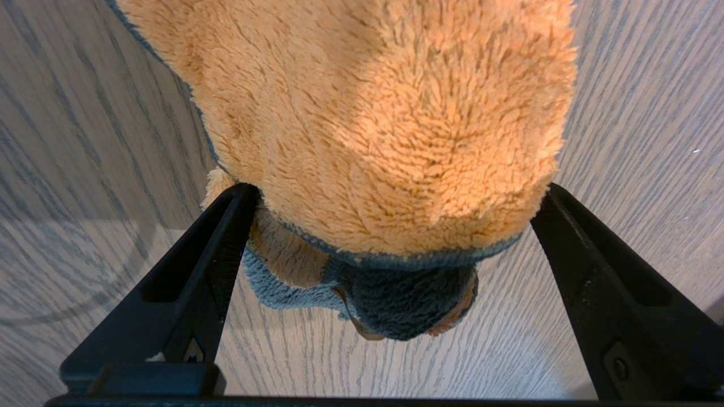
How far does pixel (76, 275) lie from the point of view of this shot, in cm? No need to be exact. 14 cm
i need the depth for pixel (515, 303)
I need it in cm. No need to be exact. 22 cm
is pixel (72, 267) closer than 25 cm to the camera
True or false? true
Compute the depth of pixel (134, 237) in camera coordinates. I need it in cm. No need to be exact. 13 cm
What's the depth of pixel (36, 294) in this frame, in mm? 143 mm
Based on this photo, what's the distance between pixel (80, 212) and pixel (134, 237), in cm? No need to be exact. 2 cm
